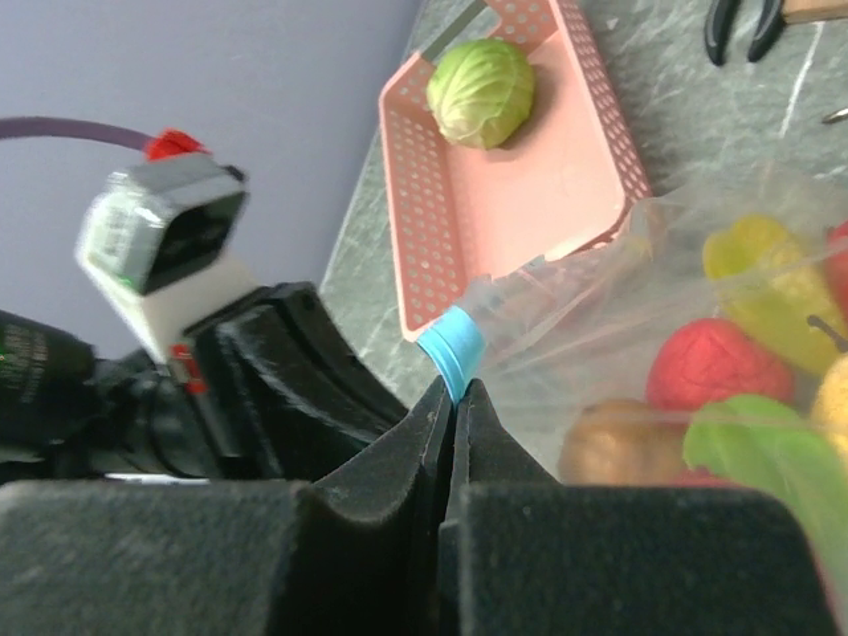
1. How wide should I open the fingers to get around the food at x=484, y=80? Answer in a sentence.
I'd say 3.8 inches.
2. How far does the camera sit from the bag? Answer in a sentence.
The depth is 10.6 inches.
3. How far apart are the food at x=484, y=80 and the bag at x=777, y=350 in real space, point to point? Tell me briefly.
13.2 inches
